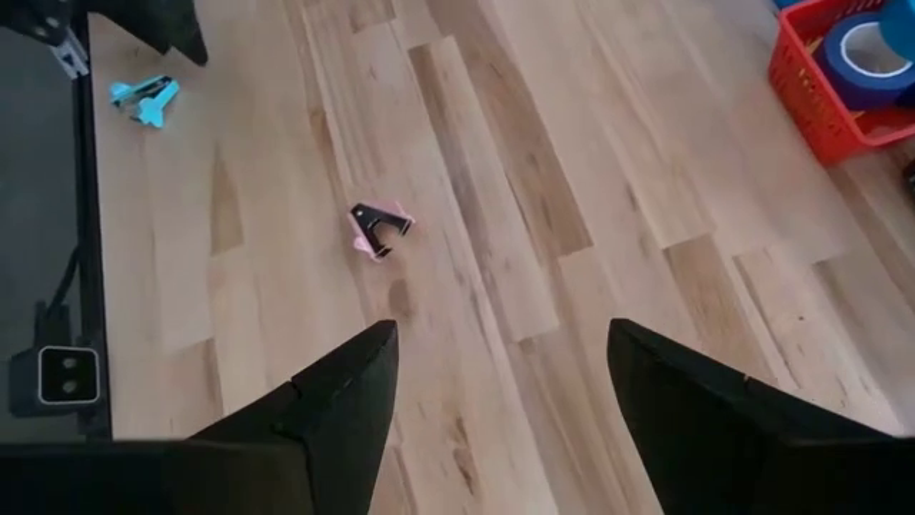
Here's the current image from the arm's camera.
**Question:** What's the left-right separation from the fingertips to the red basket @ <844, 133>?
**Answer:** 23.4 cm right

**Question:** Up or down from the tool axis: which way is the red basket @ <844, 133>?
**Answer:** up

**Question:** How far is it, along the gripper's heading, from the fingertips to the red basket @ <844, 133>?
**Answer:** ~21.0 cm

